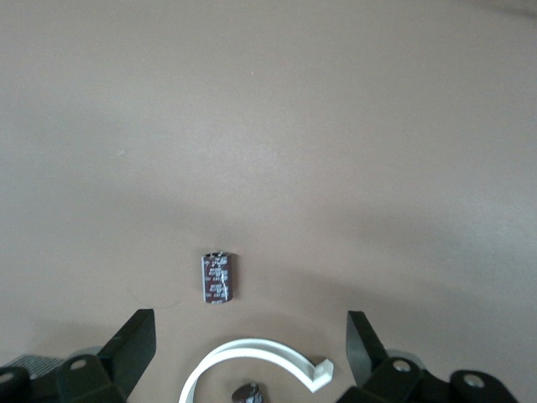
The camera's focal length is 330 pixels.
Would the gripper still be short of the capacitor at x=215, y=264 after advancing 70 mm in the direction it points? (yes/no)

Yes

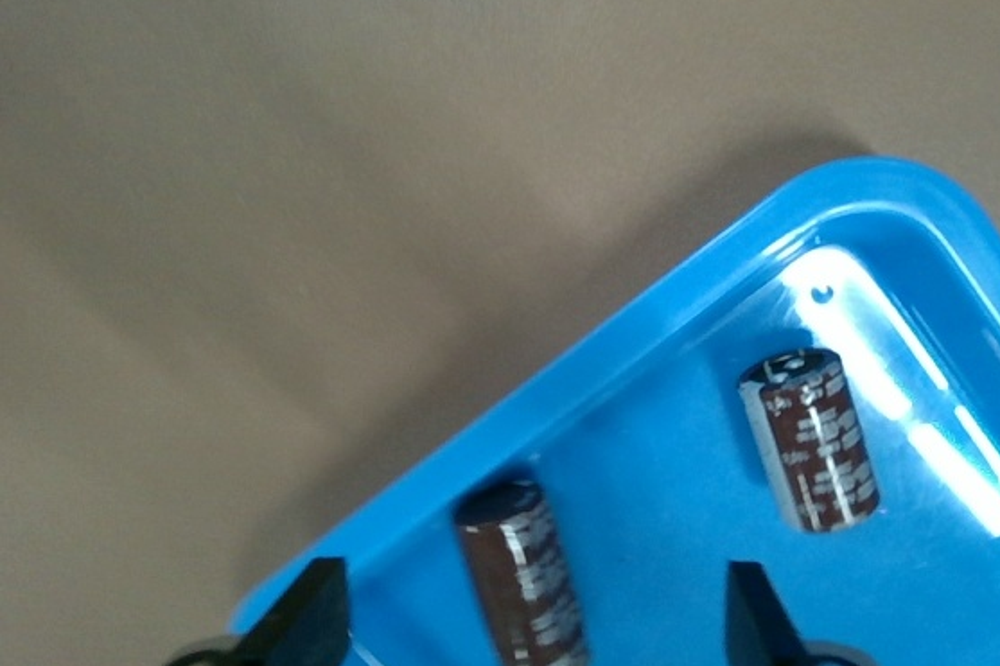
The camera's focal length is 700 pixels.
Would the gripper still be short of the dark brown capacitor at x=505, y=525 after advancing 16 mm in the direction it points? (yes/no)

Yes

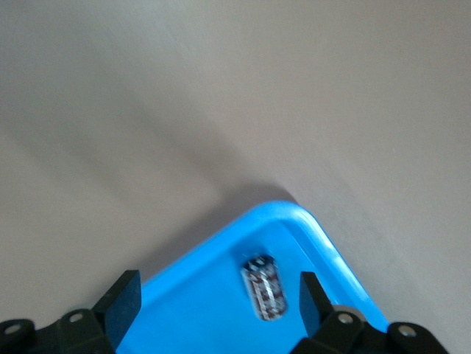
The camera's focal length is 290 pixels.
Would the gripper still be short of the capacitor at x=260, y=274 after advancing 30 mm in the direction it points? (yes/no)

Yes

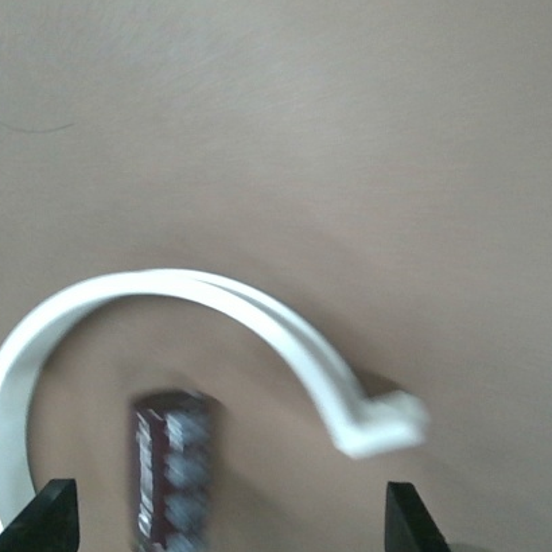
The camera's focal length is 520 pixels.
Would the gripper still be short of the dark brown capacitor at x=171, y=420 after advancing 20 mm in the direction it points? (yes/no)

Yes

